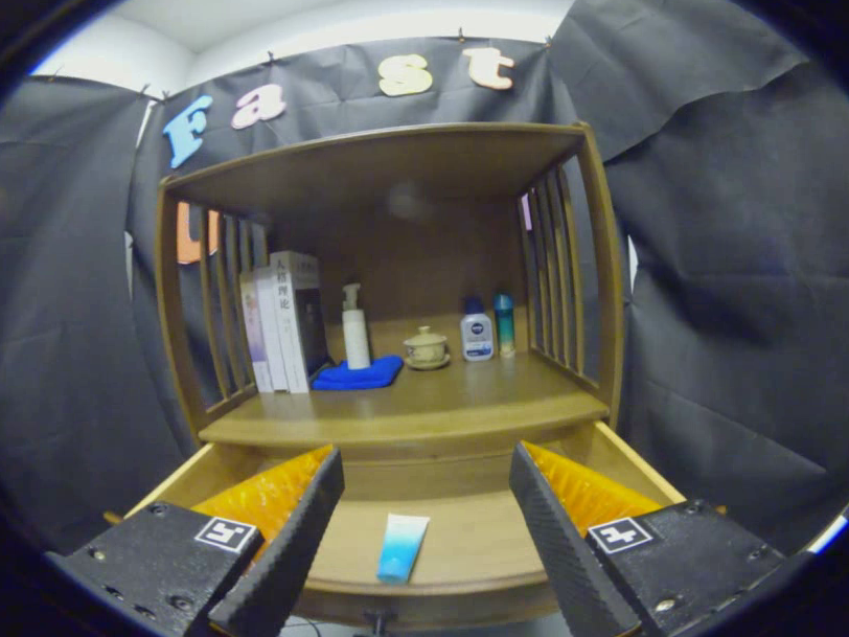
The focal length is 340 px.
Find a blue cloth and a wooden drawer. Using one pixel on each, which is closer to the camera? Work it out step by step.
Blue cloth: pixel (338, 379), depth ~ 55.3 cm
Wooden drawer: pixel (487, 562), depth ~ 24.0 cm
Depths: 24.0 < 55.3
Closer to the camera: wooden drawer
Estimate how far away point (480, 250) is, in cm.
69.4
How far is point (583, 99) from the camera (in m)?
0.92
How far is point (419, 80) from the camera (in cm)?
105.4
